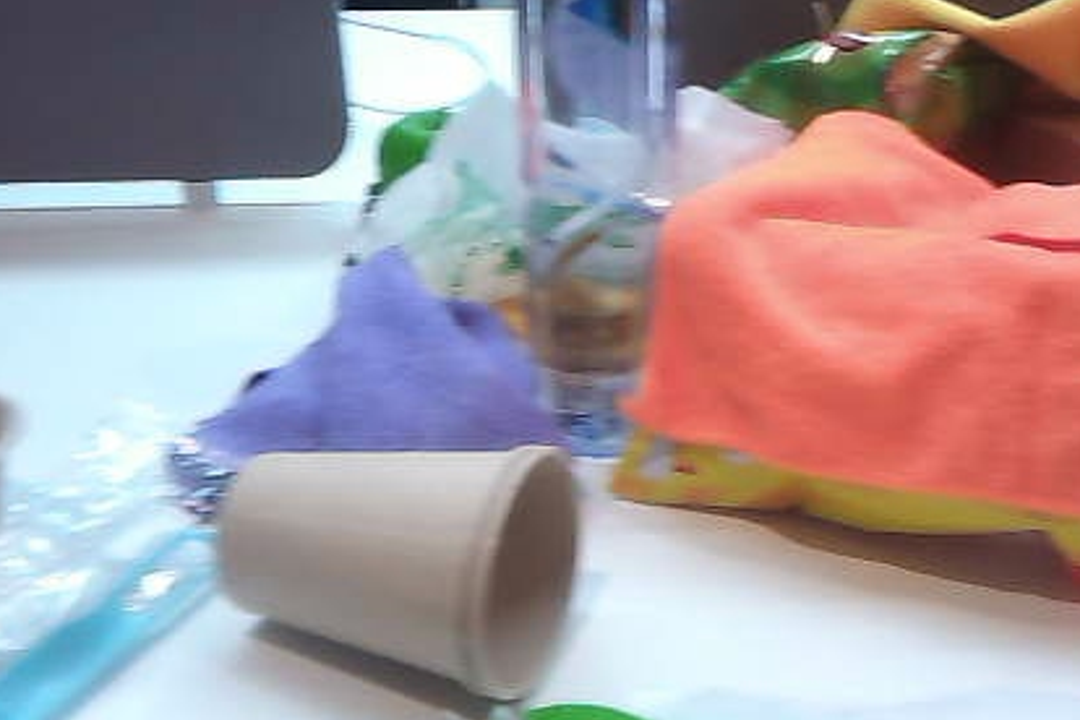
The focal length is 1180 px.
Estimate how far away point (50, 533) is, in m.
0.37
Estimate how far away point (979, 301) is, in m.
0.38
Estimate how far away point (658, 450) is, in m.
0.44
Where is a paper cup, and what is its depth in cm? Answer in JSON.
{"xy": [423, 559], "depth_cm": 31.9}
